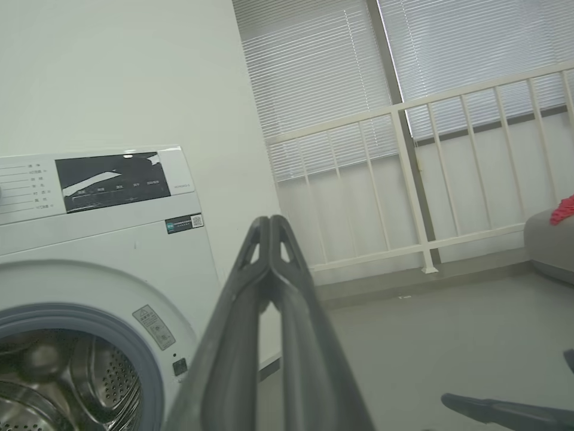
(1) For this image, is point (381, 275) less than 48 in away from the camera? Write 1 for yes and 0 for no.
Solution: 0
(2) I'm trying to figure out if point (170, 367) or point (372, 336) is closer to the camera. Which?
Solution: point (170, 367)
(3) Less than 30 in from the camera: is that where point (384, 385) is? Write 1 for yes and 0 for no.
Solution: 0
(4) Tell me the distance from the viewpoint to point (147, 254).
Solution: 18.0 in
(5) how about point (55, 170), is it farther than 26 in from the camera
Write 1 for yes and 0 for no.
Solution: 0
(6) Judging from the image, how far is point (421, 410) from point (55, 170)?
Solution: 43.5 in
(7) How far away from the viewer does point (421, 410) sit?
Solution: 35.3 in
